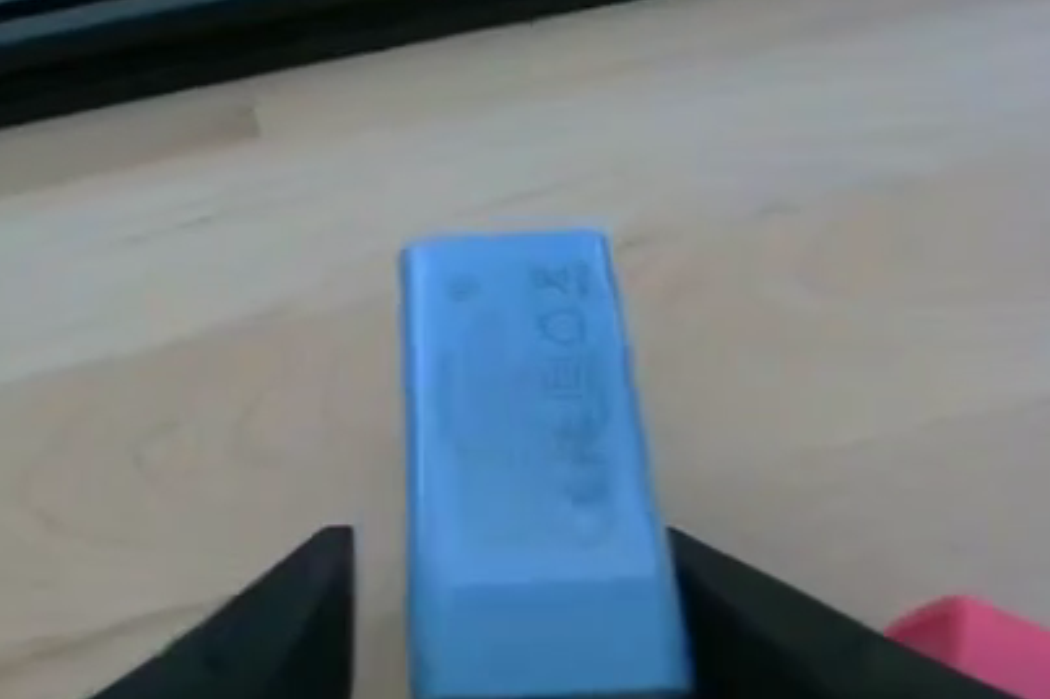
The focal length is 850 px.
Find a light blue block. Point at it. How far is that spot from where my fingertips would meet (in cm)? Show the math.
Where the fingertips would meet: pixel (490, 554), depth ≈ 11.0 cm
Light blue block: pixel (547, 614), depth ≈ 8.0 cm
Ahead = object depth − fingertip depth = 8.0 − 11.0 = -3.0 cm
Right of the fingertips ≈ 0.3 cm
Down from the fingertips ≈ 0.1 cm
Distance = √(ahead² + right² + down²) = √((-3.0)² + 0.3² + 0.1²) = 3.0 cm
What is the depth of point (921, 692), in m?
0.06
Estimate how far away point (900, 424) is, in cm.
14.0
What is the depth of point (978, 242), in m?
0.16
